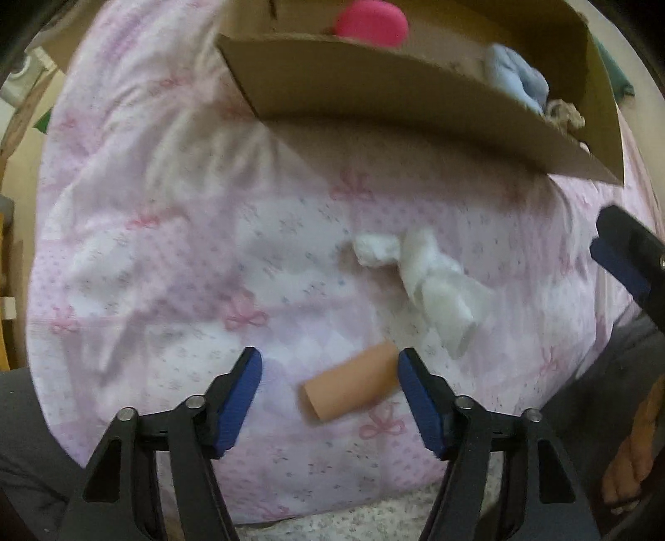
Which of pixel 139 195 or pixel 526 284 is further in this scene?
pixel 526 284

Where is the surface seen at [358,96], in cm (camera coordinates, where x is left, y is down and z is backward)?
(-1.4, -9.2, -10.1)

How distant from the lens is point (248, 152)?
4.98 inches

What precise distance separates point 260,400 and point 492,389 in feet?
0.447

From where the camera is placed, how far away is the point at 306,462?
4.29 inches

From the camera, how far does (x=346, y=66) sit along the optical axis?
7.1 cm

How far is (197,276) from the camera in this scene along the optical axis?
12.1 centimetres

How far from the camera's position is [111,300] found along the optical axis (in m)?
0.111

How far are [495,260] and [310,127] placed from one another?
0.483 ft

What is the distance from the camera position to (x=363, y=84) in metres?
0.086

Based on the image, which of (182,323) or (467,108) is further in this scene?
(182,323)

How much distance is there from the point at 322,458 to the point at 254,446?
3.6 cm

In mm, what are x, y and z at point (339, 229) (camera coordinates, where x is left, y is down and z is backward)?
(-5, -28, -133)

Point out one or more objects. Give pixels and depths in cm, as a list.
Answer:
- crumpled white tissue [428,279]: 11.5 cm
- tan cardboard tube [349,385]: 11.3 cm

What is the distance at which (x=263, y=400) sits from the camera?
118 millimetres

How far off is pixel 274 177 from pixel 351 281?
0.229ft

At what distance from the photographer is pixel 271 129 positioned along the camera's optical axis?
130mm

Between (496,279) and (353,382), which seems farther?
(496,279)
